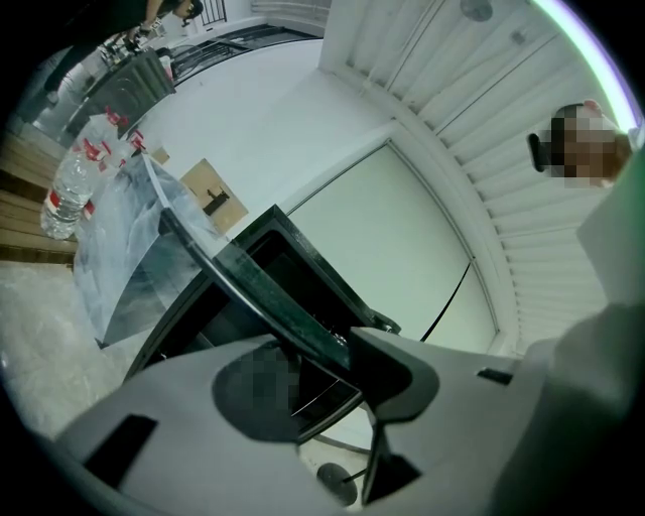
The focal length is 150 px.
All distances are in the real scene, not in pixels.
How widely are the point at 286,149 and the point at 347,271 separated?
1.02m

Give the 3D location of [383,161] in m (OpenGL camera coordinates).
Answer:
(0.600, 0.942, -1.330)

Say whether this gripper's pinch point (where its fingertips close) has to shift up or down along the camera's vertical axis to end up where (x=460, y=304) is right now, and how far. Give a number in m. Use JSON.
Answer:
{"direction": "down", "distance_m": 0.529}

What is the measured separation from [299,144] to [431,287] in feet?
5.71

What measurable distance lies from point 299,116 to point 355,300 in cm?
145.9

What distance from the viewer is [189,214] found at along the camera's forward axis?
67.7 centimetres

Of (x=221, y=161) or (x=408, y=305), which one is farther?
(x=408, y=305)

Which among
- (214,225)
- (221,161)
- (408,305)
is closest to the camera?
(214,225)

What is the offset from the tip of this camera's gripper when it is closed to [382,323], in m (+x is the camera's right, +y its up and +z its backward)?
(0.121, -0.096, -0.195)

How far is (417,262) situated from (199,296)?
1555 mm

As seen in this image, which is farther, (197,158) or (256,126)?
(256,126)

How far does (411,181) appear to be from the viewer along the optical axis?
137.5 centimetres

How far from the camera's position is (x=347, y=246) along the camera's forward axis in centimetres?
118.7

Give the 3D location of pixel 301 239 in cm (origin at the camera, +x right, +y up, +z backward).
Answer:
(-4.4, 3.2, -30.2)

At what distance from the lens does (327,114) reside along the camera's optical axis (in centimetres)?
104.8

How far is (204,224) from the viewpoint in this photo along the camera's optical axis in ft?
2.25

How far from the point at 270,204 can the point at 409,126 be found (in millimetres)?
1600

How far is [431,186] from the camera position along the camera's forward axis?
1394mm

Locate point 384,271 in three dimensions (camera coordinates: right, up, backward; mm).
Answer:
(515, -139, -1232)

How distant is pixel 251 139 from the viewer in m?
0.91

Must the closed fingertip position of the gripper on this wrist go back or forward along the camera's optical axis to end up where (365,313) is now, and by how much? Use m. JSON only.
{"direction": "forward", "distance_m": 0.208}

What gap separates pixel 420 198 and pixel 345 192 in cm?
85.2

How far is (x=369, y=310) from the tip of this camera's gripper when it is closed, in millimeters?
244

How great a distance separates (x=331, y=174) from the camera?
1.13 meters

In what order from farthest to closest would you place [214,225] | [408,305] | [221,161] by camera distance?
[408,305] > [221,161] > [214,225]

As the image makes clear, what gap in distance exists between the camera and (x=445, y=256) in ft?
4.56

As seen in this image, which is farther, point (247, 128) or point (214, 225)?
point (247, 128)
